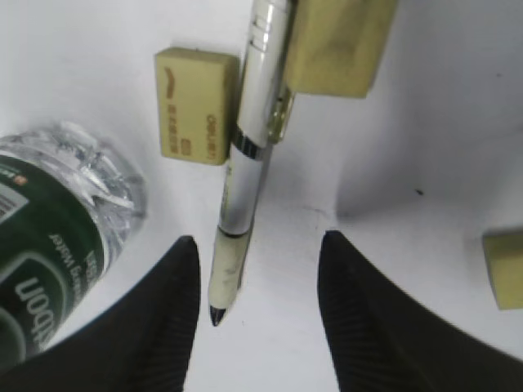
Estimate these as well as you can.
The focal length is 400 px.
Would pushing the bottle at (73,196) to the right, as seen from the camera, move it toward the eraser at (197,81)?
Answer:
yes
Suppose the bottle at (73,196) and the eraser swapped positions. From the camera's view, which side of the bottle at (73,196) would the eraser sit on, right or left?
Answer:
left
Trimming the picture strip by strip from its bottom, does the eraser survive longer than the bottle at (73,196)?
Answer:
yes
If the gripper ignored the item closer to the image's top edge, which of the bottle at (73,196) or the eraser would it pick?
Answer:
the bottle
